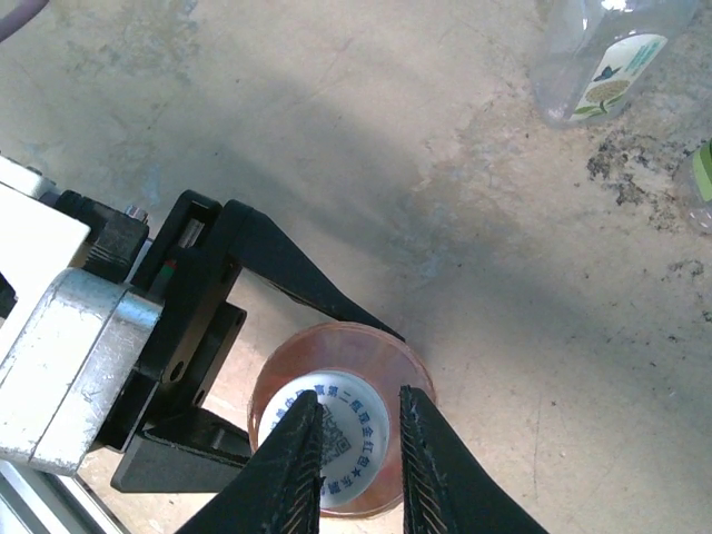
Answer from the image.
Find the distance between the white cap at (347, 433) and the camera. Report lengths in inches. 3.9
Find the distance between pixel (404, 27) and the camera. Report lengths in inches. 13.9
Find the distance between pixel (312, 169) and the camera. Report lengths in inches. 12.9
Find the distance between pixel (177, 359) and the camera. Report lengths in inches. 6.2
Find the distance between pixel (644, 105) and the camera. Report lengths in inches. 12.2
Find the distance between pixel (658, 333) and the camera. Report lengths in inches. 10.6
